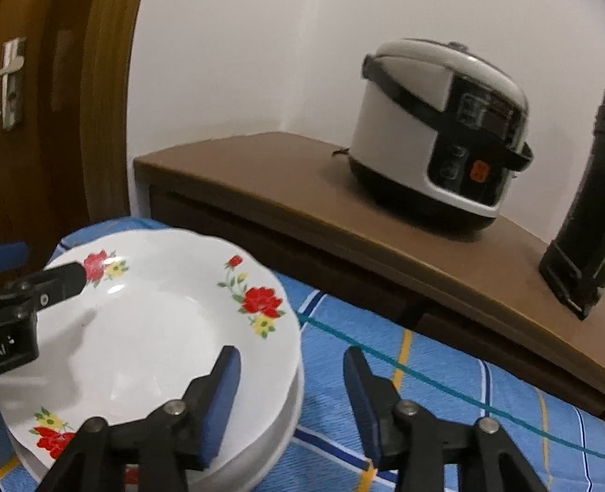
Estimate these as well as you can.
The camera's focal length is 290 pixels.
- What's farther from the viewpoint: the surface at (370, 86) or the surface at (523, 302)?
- the surface at (370, 86)
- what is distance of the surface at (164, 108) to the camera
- approximately 12.4 inches
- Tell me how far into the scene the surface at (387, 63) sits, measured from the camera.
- approximately 9.5 inches
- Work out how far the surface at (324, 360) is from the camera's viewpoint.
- approximately 6.5 inches
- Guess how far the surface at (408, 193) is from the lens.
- approximately 10.4 inches
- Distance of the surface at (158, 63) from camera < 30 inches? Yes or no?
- yes
